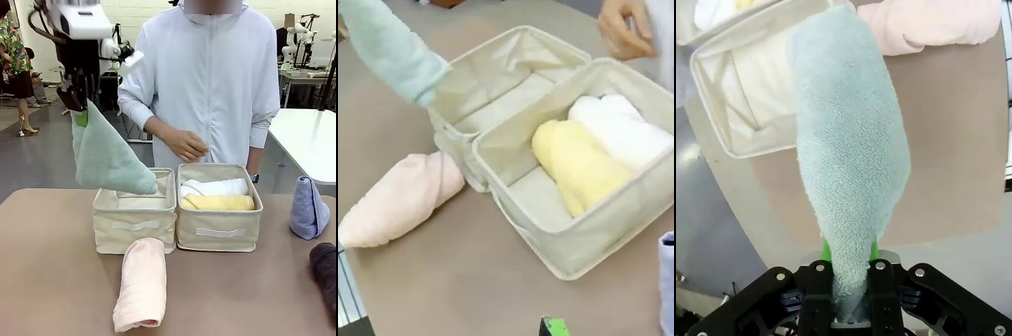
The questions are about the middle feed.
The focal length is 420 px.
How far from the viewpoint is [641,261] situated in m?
0.572

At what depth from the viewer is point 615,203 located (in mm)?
505

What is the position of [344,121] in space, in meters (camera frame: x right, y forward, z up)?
(-0.410, 1.007, 0.124)

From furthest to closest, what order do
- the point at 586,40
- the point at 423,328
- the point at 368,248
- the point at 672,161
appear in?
the point at 586,40
the point at 368,248
the point at 423,328
the point at 672,161

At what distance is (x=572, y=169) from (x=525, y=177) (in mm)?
131

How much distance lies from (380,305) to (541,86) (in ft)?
1.756

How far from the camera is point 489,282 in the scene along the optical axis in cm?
61.7

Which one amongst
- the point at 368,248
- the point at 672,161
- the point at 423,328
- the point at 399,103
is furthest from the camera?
the point at 399,103

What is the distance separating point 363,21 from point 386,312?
18.11 inches

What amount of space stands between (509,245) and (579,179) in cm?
15.4

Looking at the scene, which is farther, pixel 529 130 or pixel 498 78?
pixel 498 78

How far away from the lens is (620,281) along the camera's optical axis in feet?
1.846

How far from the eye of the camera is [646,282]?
0.550 metres

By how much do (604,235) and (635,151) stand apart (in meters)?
0.138

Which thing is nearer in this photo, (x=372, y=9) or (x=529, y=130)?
(x=372, y=9)

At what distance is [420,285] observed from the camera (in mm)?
644

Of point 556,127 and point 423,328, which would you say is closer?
point 423,328

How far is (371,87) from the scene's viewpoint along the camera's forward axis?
107.1cm

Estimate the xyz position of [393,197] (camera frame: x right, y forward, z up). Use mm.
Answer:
(-188, 677, -49)

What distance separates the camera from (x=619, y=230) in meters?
0.552

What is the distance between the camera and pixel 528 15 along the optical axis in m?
2.819

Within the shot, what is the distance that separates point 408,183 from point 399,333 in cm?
24.8

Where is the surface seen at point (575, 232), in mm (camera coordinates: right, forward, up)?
(86, 497, -76)
